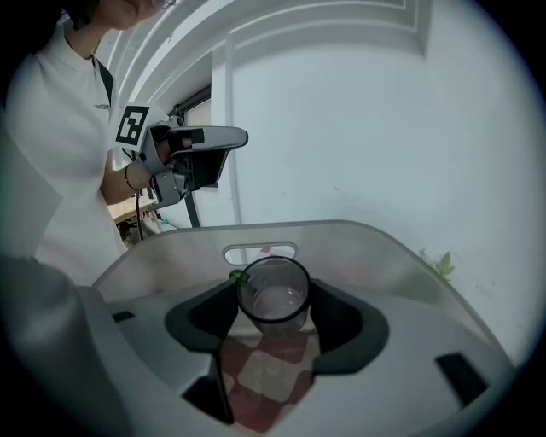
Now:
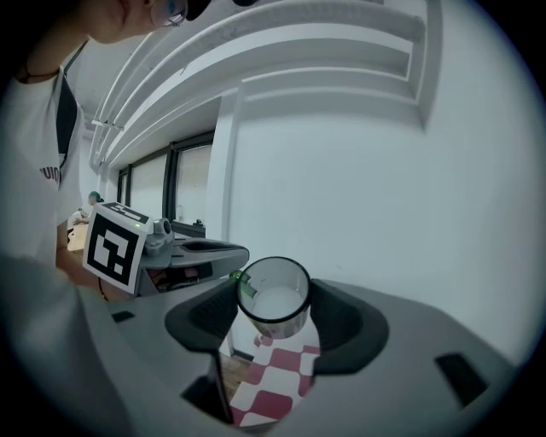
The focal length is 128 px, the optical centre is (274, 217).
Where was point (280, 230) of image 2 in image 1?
[278, 158]
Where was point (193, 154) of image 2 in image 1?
[196, 112]
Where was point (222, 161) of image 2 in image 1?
[220, 106]
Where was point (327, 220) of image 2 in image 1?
[321, 142]
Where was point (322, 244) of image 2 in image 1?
[318, 167]
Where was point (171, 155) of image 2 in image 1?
[178, 118]
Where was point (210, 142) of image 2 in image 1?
[209, 97]
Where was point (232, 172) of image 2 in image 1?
[231, 114]
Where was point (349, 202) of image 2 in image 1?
[342, 123]
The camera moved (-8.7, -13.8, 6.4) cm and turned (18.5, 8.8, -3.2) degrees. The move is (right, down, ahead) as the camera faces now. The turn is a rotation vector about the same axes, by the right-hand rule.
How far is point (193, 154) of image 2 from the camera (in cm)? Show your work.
Match in image 1: (196, 112)
Lens distortion: too large to triangulate
Depth by eye ≈ 96.3 cm
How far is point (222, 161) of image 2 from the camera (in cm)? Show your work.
Match in image 1: (220, 106)
Lens distortion: too large to triangulate
Depth by eye ≈ 54.7 cm
